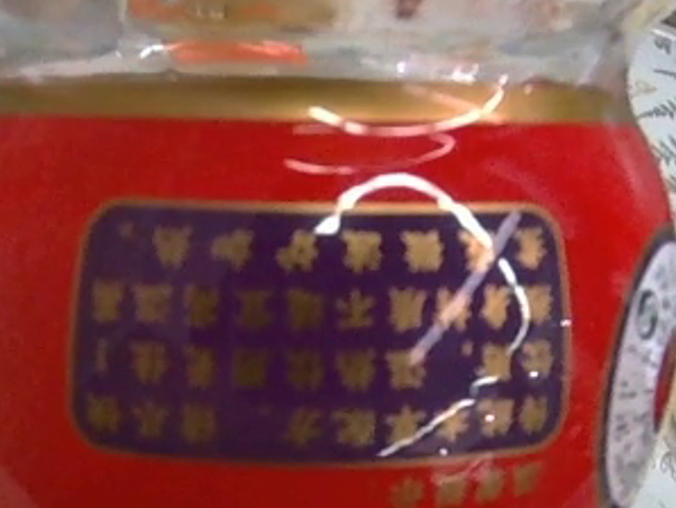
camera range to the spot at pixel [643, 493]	38.1 centimetres
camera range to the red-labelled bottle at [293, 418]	5.2 centimetres
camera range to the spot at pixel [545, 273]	5.8 centimetres
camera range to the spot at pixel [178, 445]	5.2 centimetres
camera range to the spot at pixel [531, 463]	5.7 centimetres
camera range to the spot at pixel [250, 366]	5.1 centimetres
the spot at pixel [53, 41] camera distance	6.0 centimetres
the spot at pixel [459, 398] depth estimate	5.4 centimetres
